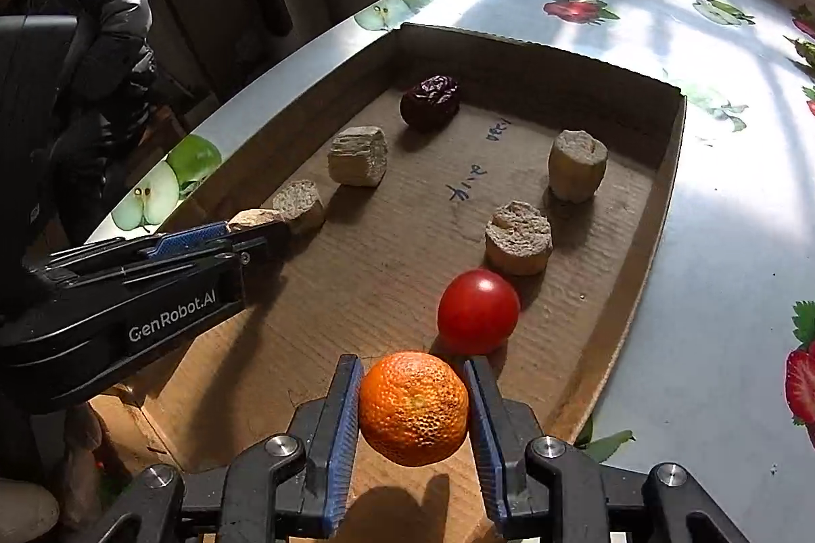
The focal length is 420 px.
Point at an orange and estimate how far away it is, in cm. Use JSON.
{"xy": [413, 408], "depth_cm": 9.8}
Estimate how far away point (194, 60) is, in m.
1.551
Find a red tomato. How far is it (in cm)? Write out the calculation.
Pixel: (479, 310)
Endpoints: (437, 312), (521, 312)
Apparent size = 521 - 437 = 84 px
True size ≈ 3.0 cm
Depth = focal length × true size / apparent size = 420 × 3.0 / 84 = 15.0 cm
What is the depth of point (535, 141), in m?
0.217
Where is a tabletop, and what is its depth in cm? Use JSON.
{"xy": [753, 232], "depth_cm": 16.0}
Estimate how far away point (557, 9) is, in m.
0.323
